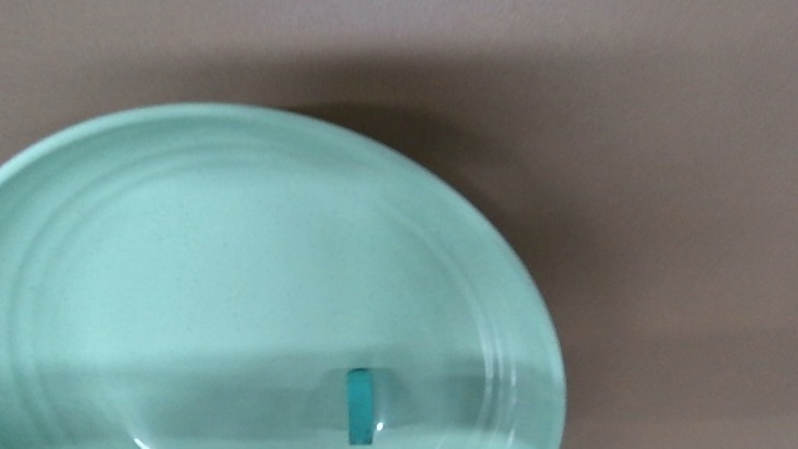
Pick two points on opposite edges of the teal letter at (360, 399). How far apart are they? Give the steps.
Actual size ≈ 2.6 cm
Edge pixels: (360, 368), (360, 445)
Size in the image = 445 - 368 = 77 px
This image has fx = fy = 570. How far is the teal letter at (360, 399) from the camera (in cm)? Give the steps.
Distance = focal length · actual size / size in the image = 570 · 2.6 / 77 = 19.2 cm
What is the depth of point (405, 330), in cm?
18.8
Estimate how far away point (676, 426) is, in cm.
21.2
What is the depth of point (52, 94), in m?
0.164
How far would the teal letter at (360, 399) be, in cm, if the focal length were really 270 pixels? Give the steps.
Distance = focal length · actual size / size in the image = 270 · 2.6 / 77 = 9.1 cm
